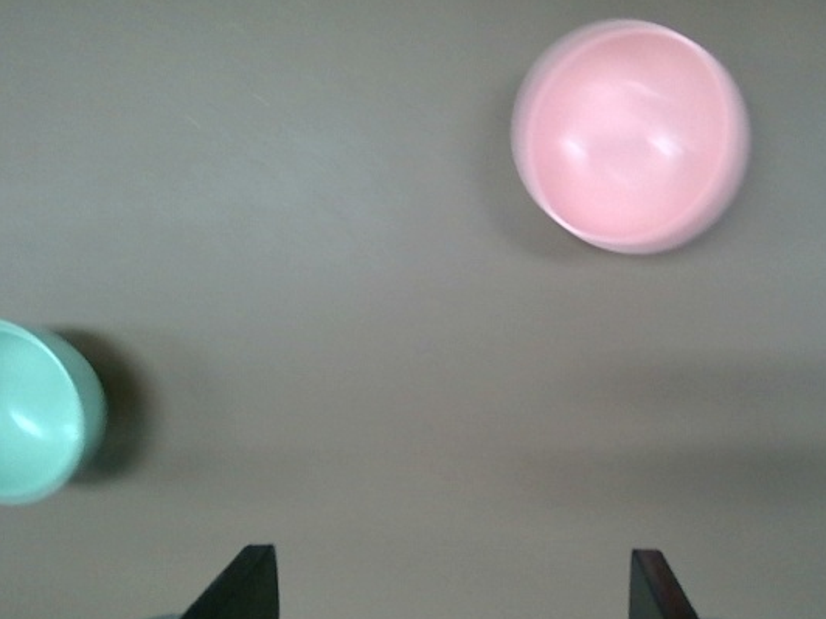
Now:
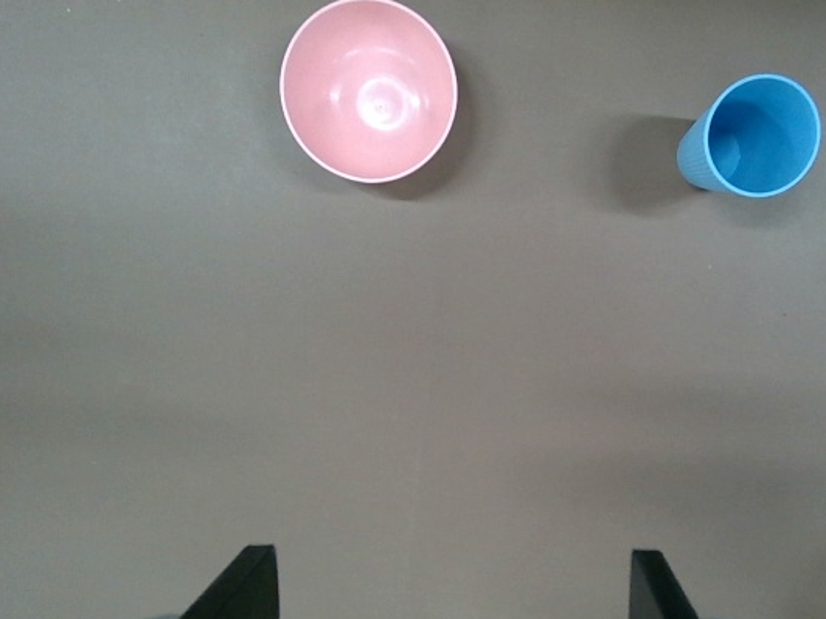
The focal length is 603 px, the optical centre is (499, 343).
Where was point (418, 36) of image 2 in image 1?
[675, 63]
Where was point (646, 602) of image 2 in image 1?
on the gripper
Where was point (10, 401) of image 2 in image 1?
[222, 534]
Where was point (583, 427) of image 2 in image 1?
out of view
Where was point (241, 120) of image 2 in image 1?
[455, 191]
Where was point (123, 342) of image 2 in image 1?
[339, 459]
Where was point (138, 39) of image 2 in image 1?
[335, 118]
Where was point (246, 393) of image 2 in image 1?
[482, 505]
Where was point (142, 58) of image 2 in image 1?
[339, 138]
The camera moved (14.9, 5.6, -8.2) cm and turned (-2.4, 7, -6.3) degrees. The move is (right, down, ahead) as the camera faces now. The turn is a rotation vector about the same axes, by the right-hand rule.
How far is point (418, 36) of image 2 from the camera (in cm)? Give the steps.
Match in image 1: (675, 63)
Lens distortion: small
Corrected for the turn = (675, 63) rotated by (2.4, -7, 6.3) degrees = (631, 58)
Disparity in x = 631 - 418 = 213 px
Pixels from centre = 631 - 499 = 132 px
Depth = (focal length · move right - pixels from centre · move ahead) / disparity = (603 · 14.9 - 132 · (-8.2)) / 213 = (8984.7 - (-1082.4)) / 213 = 10067.1 / 213 = 47.3 cm
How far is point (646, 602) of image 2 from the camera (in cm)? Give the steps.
Match in image 1: it moves with the camera, so can't triangulate
Depth by eye ≈ 12.9 cm
